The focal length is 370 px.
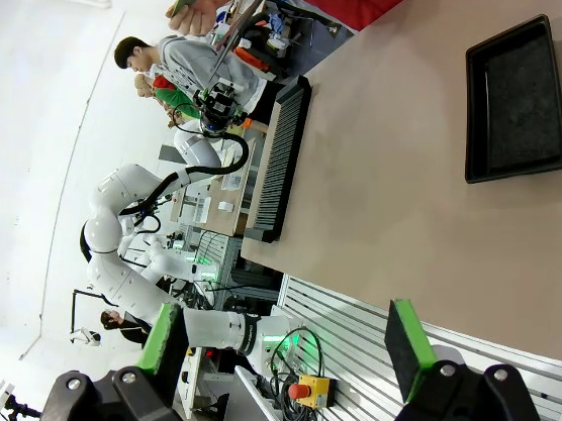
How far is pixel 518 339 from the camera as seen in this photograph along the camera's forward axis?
30.3cm

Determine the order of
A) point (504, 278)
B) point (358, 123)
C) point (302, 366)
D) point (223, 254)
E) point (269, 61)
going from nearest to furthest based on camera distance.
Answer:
point (504, 278)
point (358, 123)
point (302, 366)
point (223, 254)
point (269, 61)

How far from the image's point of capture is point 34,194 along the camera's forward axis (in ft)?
14.495

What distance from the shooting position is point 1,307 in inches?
164.85

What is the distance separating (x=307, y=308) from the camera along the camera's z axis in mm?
1032

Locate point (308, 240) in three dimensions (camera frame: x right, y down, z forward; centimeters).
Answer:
(6.2, 6.7, 80.4)

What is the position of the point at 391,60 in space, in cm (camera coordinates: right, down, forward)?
(21.8, -29.4, 65.0)

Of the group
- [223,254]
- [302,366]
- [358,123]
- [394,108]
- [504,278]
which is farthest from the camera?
[223,254]

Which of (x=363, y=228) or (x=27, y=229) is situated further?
(x=27, y=229)

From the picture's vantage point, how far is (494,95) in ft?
1.257

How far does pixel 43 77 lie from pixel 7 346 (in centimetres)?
388.8

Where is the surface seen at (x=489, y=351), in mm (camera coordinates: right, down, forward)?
(296, 201, 430)

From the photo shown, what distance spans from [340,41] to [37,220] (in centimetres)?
462.8

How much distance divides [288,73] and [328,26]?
1.016m

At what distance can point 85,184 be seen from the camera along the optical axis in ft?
15.665

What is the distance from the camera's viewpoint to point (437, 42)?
52.6 centimetres

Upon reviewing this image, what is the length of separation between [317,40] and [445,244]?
3.652 meters

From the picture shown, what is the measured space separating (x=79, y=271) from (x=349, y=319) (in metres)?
5.091

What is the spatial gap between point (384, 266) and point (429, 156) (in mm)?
181

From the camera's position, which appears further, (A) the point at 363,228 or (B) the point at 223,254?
(B) the point at 223,254

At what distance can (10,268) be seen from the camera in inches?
168.27

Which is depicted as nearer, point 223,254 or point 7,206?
point 223,254

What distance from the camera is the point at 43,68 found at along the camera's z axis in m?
4.298
